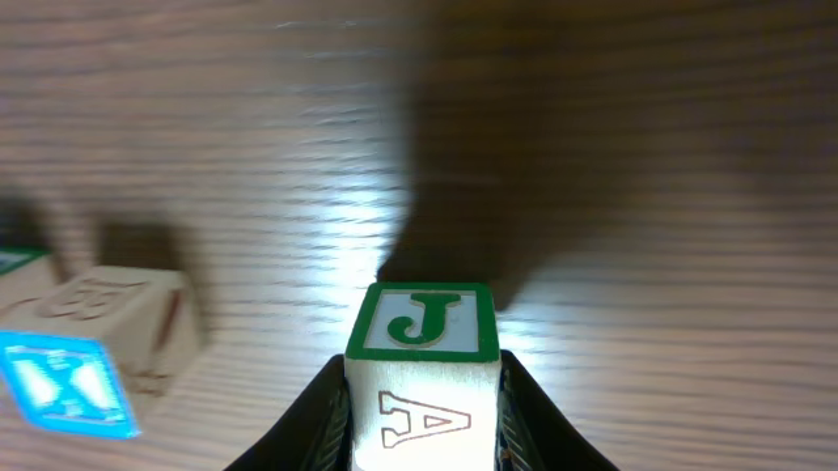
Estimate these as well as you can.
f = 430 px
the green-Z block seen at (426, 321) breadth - 1 inch
